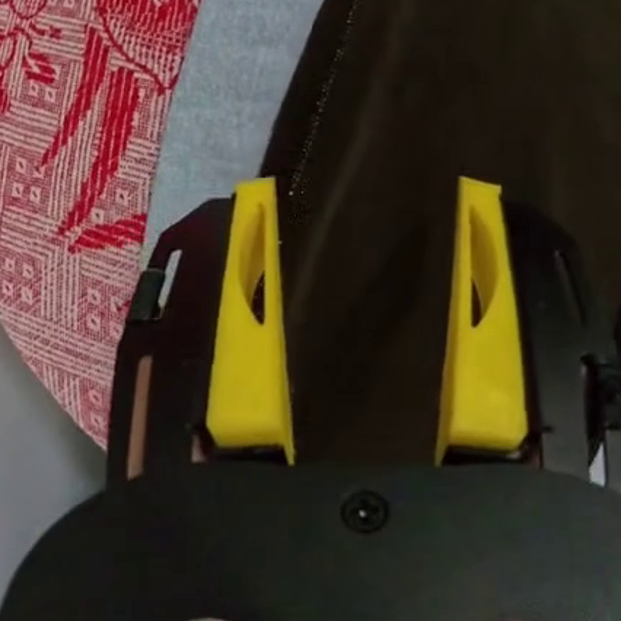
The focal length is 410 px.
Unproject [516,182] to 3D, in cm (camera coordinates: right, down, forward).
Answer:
(10.9, -6.3, 19.0)

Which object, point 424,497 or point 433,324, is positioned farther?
point 433,324

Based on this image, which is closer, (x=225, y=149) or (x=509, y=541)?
(x=509, y=541)

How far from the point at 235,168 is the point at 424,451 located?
0.584 ft

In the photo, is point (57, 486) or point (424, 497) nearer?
point (424, 497)

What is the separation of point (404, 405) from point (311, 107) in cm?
15.8

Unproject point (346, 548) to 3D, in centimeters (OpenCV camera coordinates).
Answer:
(0.4, 3.3, 5.3)

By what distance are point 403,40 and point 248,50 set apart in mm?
80

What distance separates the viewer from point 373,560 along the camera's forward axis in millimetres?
51

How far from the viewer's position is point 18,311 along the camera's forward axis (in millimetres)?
198

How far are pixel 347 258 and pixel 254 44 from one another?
0.381ft

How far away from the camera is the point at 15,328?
0.657 feet

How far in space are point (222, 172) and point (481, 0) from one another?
6.74 inches

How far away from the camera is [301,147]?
0.182m

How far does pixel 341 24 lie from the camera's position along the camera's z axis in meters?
0.169

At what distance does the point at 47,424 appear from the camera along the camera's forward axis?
21.3cm

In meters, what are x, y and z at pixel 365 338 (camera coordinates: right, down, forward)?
(0.027, 0.014, 0.204)

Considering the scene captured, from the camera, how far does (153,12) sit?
166 mm

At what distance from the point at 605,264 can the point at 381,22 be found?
7.52 inches

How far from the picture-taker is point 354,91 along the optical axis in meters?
0.177

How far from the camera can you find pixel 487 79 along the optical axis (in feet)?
0.581
